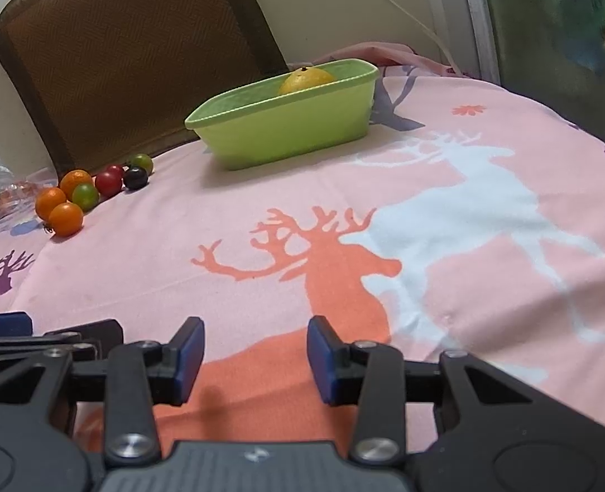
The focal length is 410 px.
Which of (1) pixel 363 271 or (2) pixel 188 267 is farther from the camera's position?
(2) pixel 188 267

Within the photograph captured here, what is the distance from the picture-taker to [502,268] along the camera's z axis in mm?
169

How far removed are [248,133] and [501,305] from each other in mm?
241

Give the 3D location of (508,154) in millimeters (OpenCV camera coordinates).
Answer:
(138, -58, 248)

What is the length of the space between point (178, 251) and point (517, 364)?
0.663ft

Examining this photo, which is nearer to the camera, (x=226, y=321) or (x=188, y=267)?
(x=226, y=321)

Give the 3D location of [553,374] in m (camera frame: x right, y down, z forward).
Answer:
(0.092, 0.046, 0.126)

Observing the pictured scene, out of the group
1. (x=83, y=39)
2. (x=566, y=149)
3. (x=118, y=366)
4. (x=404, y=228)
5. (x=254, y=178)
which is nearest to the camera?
(x=118, y=366)

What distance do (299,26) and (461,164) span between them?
0.402 meters

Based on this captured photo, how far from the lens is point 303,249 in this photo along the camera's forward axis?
22.2cm

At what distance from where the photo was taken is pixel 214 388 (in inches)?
6.30

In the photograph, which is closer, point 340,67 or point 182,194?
point 182,194

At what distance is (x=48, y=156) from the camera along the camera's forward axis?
0.568 metres

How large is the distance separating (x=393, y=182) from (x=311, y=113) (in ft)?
0.335

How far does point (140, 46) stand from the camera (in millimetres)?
500

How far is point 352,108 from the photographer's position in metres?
0.322

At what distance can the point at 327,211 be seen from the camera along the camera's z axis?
24.7 cm

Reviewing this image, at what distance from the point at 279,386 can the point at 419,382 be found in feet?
0.255

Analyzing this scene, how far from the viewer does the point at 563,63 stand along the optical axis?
0.396 m

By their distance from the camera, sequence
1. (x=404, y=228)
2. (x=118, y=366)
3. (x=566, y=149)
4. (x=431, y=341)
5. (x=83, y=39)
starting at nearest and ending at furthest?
(x=118, y=366) < (x=431, y=341) < (x=404, y=228) < (x=566, y=149) < (x=83, y=39)

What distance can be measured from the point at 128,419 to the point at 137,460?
0.42 inches

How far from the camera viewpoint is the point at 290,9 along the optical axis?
52.6 centimetres

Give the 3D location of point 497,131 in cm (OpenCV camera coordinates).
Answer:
(14.9, -8.4, 28.2)
